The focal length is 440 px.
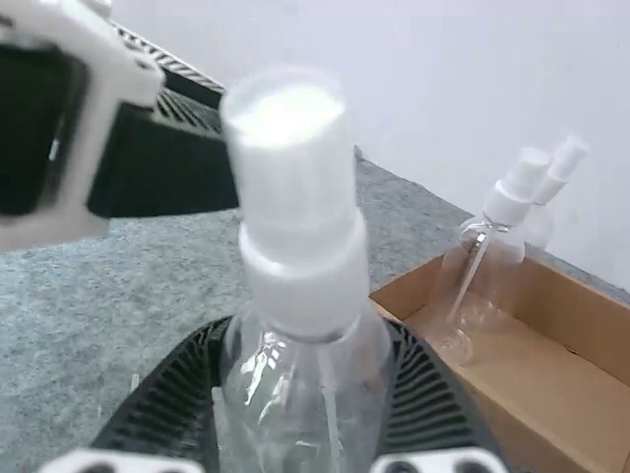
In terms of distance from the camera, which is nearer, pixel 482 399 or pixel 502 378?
pixel 482 399

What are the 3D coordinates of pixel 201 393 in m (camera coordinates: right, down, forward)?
(-0.027, 0.034, 0.097)

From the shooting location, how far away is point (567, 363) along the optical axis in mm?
319

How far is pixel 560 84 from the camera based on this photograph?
43.1 centimetres

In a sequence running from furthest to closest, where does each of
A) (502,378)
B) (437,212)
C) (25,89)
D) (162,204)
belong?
(437,212) > (502,378) > (162,204) > (25,89)

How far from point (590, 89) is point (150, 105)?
0.444 m

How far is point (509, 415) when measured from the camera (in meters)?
0.205

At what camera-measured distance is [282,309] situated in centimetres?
9.2

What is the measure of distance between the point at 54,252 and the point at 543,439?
13.39 inches

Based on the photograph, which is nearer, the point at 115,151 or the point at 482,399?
the point at 115,151

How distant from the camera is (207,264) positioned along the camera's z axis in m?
0.355

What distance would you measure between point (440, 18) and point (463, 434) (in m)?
0.516

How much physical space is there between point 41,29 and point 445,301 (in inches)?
12.29

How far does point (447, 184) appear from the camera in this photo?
0.548m

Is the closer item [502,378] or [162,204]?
[162,204]

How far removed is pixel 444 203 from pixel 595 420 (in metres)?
0.309

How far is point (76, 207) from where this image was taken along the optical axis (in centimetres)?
9.0

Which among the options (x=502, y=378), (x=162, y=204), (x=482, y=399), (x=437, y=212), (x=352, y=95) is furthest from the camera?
(x=352, y=95)

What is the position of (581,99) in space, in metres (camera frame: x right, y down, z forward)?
(0.243, -0.131, 0.421)

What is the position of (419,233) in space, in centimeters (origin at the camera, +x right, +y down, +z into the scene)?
(10.0, -0.5, 46.7)

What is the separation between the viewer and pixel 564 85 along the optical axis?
429 mm

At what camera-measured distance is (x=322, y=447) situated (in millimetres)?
107
